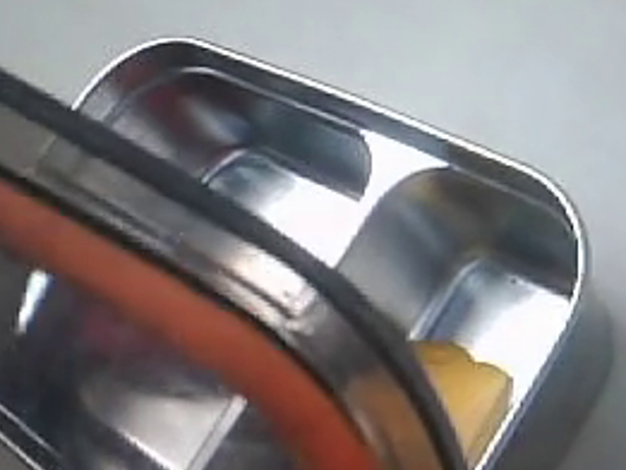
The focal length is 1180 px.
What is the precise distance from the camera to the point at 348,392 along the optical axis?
0.347ft

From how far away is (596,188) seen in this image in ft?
1.27

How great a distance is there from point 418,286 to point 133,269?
10.96 inches

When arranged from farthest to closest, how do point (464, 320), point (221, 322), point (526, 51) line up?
point (526, 51), point (464, 320), point (221, 322)

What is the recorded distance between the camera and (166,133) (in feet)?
1.44

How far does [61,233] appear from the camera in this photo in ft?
0.35

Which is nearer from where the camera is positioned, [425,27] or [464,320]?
[464,320]

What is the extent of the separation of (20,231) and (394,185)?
0.809 ft

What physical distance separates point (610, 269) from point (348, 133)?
3.69 inches

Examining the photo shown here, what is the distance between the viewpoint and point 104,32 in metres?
0.56

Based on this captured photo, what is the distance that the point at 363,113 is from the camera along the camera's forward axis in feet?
1.17

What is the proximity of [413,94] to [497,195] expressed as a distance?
0.11 m

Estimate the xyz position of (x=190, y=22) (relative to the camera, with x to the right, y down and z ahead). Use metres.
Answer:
(-0.054, -0.094, 0.531)

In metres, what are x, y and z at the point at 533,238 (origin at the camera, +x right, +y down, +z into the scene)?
(0.068, 0.001, 0.360)

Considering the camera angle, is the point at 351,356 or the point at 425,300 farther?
the point at 425,300

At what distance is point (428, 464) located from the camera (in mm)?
111

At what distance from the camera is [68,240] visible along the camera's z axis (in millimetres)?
108
